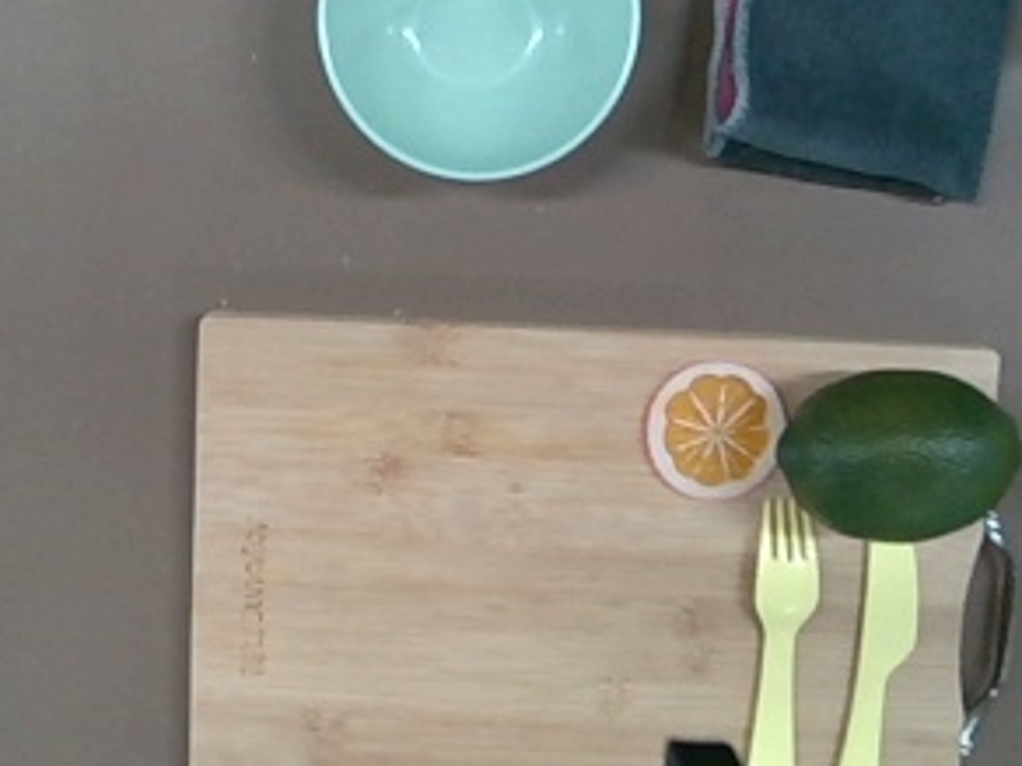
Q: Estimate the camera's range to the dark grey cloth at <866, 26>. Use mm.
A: 534 millimetres
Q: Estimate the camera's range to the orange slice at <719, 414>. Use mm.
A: 555 millimetres
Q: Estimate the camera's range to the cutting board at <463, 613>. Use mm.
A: 574 millimetres
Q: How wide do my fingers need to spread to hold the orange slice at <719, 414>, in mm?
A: 54 millimetres
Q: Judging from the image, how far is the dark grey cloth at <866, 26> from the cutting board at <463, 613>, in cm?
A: 29.1 centimetres
